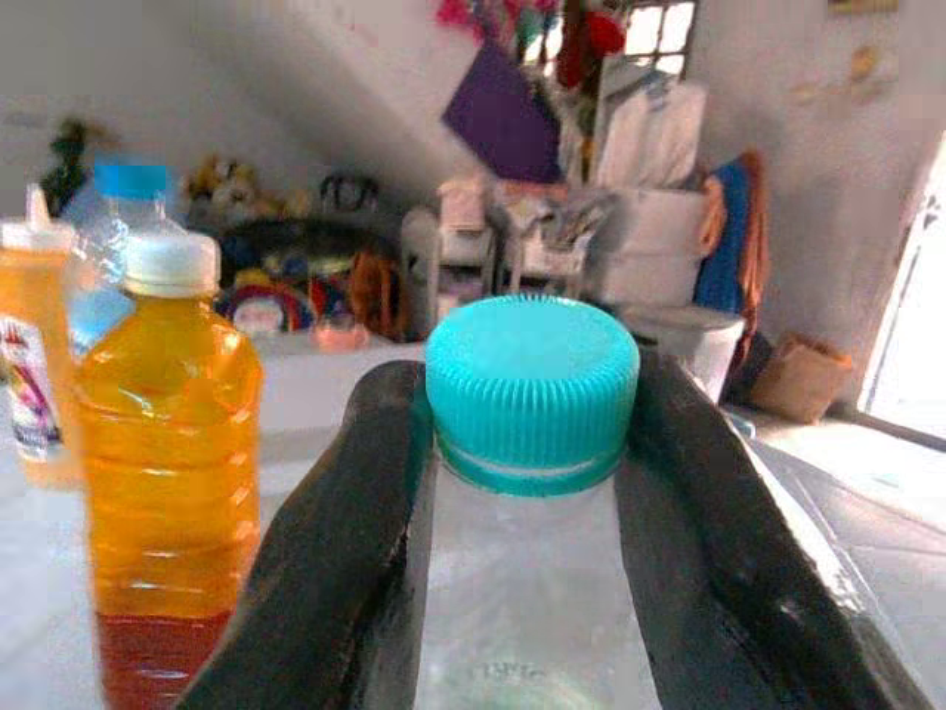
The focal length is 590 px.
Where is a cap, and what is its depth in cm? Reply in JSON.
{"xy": [532, 389], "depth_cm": 7.4}
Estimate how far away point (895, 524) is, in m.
0.477
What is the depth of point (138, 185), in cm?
27.4
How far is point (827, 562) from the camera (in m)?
0.061
